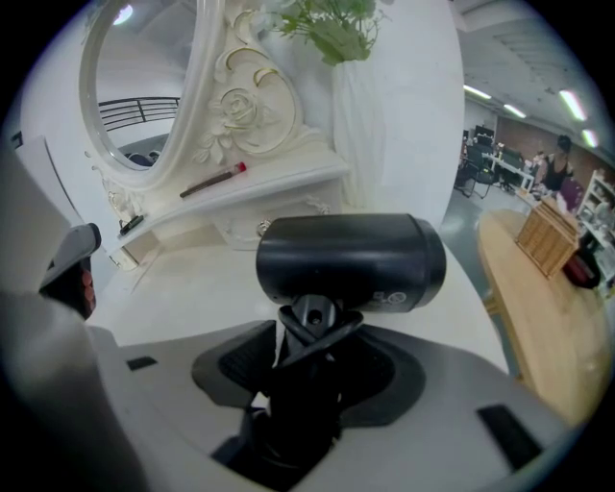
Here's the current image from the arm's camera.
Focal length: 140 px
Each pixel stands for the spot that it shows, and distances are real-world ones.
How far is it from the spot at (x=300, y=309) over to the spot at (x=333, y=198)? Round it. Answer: about 12 cm
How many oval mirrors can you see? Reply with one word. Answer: One
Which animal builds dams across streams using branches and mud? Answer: The beaver
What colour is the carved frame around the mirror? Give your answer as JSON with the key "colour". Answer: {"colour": "white"}
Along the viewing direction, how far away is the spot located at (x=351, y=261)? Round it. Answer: about 8 cm
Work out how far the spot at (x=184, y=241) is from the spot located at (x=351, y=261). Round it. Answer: about 38 cm
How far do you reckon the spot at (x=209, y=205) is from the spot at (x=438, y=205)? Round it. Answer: about 46 cm
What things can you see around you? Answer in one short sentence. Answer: I can see a white dressing table with a mirror, a vase of greenery, a black cylindrical device, a wooden table with a wooden box, and office shelves and chairs in the background.
